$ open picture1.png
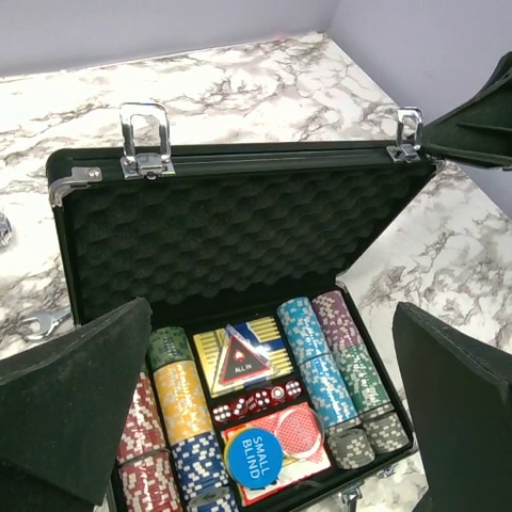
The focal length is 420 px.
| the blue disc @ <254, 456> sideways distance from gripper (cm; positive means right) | -2.4 |
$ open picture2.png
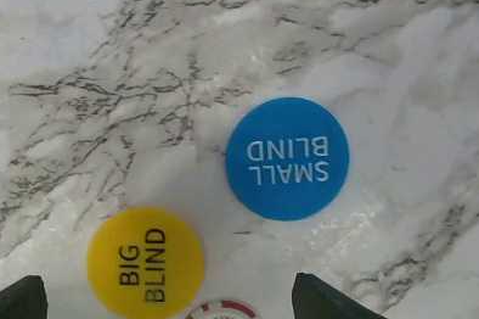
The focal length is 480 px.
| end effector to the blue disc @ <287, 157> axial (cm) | 6.4 |
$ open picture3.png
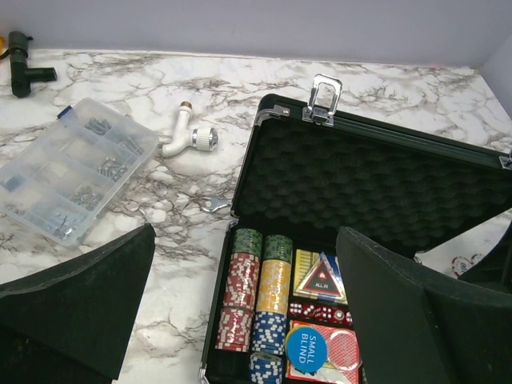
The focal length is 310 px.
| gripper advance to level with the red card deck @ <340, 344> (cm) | 2.7 |
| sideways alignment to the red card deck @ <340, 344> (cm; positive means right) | 11.0 |
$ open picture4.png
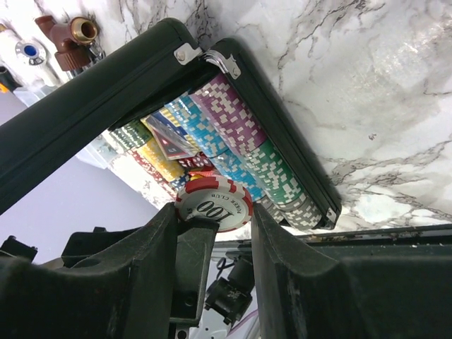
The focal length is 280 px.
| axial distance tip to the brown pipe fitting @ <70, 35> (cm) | 22.4 |
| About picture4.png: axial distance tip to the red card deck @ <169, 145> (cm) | 16.0 |
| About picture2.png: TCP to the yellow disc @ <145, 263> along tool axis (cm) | 3.8 |
